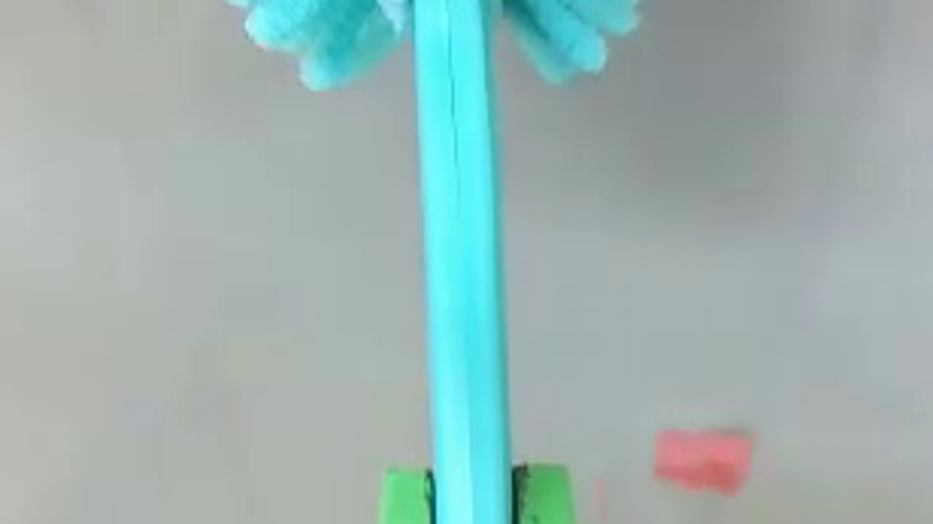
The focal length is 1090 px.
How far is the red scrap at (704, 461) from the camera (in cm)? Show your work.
Real size ~ 3.8 cm
Edges: (655, 461), (749, 461)
Size in the image = 749 - 655 = 94 px
Depth = focal length * real size / size in the image = 1090 * 3.8 / 94 = 44.1 cm
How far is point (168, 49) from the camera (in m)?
0.52
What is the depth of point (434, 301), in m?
0.12
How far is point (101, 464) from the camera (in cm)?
50.8
